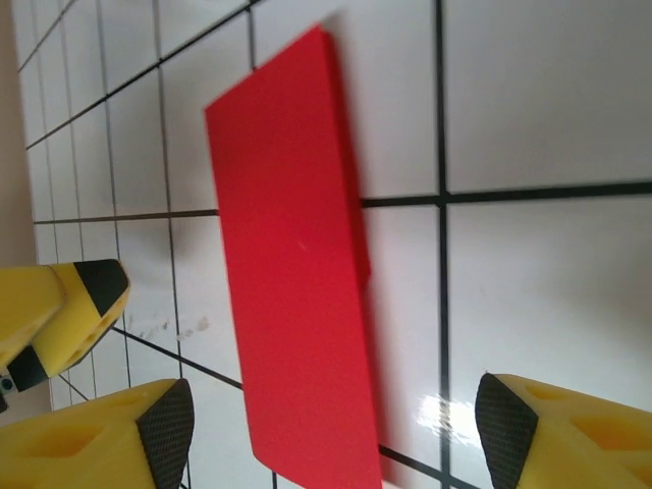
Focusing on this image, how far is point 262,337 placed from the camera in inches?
8.18

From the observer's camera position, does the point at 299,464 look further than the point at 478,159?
Yes

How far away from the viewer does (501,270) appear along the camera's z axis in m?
0.125

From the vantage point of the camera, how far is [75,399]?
19.10 inches

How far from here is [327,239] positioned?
0.553 feet

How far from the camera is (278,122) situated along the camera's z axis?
0.183 meters

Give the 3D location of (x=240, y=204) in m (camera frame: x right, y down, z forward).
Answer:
(-0.044, -0.023, 0.209)

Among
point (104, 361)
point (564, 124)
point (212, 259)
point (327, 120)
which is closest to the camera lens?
point (564, 124)

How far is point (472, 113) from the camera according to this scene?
0.415 feet

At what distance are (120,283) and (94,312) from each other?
0.059ft

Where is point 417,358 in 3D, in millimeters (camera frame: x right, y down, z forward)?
(34, 40, 149)

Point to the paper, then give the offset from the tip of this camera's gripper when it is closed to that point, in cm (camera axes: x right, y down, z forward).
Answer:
[290, 295], offset (-1.8, -1.2, 9.5)

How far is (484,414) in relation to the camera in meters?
0.089

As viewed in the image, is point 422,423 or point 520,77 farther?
point 422,423

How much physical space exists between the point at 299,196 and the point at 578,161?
0.349ft

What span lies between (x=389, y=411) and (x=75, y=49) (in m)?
0.418

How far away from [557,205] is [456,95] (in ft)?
0.154

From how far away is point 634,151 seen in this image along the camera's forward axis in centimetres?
10.0
